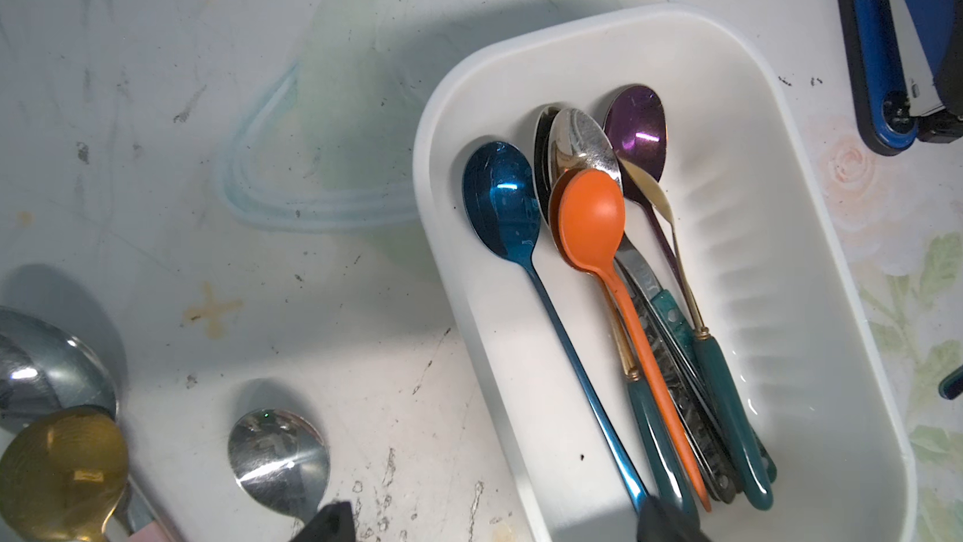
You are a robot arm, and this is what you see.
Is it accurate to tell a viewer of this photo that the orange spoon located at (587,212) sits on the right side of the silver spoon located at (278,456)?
yes
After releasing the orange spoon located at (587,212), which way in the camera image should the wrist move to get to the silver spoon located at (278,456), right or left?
left
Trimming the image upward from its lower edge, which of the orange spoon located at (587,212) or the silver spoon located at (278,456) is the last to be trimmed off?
the orange spoon
